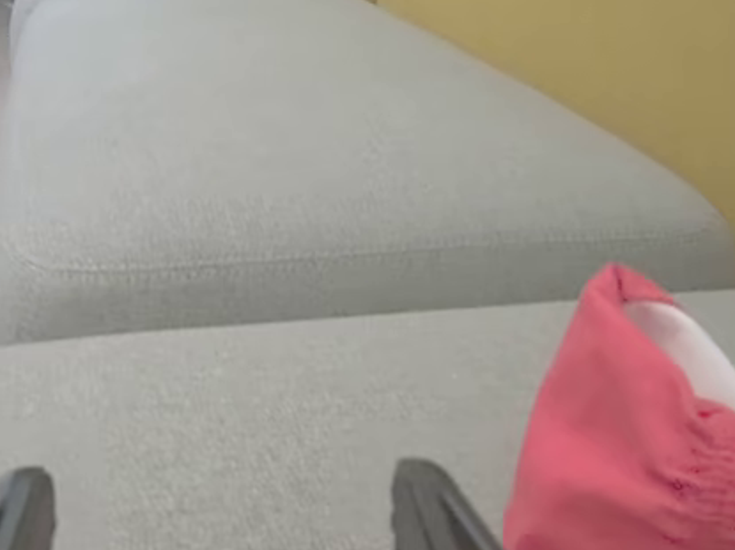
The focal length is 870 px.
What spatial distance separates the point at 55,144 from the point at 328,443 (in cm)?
49.5

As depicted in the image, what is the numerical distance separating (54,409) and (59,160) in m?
0.39

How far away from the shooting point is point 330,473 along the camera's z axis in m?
0.29

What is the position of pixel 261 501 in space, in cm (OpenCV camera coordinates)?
(-3.4, 7.4, 27.8)

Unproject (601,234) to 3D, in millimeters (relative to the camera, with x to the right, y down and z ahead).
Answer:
(161, -26, 655)

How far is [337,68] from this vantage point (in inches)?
36.51

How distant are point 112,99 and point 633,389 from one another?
2.334 feet

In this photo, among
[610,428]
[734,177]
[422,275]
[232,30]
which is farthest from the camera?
[232,30]

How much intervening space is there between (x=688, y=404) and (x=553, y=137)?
651 millimetres

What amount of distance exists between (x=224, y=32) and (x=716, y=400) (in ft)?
3.19

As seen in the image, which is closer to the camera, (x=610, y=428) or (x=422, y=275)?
(x=610, y=428)

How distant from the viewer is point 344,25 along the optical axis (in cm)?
115.4

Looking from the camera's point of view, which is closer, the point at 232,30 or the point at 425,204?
the point at 425,204

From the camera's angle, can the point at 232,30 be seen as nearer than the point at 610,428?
No

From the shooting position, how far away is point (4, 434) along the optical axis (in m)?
0.31

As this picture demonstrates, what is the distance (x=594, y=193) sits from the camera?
2.251ft

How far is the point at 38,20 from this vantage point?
1.25 m

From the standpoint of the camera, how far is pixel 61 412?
1.058 feet

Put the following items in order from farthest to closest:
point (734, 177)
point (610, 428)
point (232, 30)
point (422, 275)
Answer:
1. point (232, 30)
2. point (734, 177)
3. point (422, 275)
4. point (610, 428)

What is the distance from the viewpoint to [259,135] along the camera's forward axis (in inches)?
27.43

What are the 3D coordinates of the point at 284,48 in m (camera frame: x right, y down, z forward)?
(-0.095, -0.246, 0.997)

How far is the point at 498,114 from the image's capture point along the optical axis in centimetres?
82.4

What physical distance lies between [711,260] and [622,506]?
1.911ft
